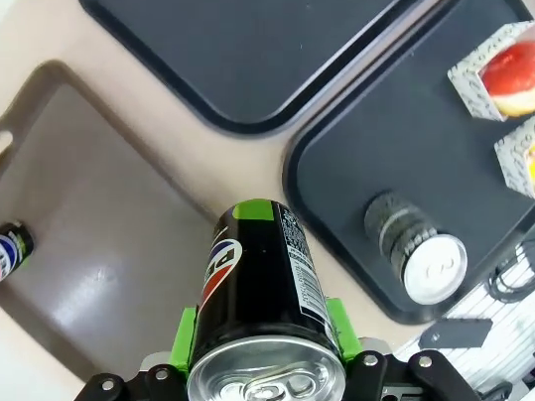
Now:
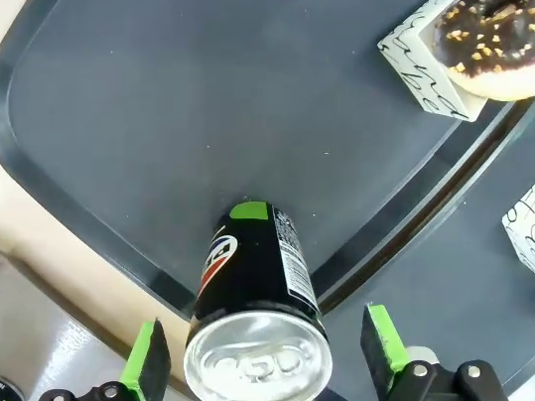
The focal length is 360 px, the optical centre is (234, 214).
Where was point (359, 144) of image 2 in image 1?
[331, 2]
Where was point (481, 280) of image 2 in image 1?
[439, 124]
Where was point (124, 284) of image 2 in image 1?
[156, 99]
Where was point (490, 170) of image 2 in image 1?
[431, 33]
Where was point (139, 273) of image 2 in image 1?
[171, 85]
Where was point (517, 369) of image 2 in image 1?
[493, 242]
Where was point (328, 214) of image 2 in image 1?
[311, 47]
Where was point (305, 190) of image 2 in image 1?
[294, 28]
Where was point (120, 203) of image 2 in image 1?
[165, 34]
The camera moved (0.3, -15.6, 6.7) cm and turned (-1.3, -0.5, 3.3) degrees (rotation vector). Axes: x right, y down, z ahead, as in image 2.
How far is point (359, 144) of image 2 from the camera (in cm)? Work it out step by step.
Match in image 1: (331, 2)
Lens distortion: too large to triangulate
Depth ≈ 19.9 cm
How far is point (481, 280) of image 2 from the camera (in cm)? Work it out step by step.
Match in image 1: (439, 124)
Lens distortion: too large to triangulate
Depth ≈ 23.0 cm
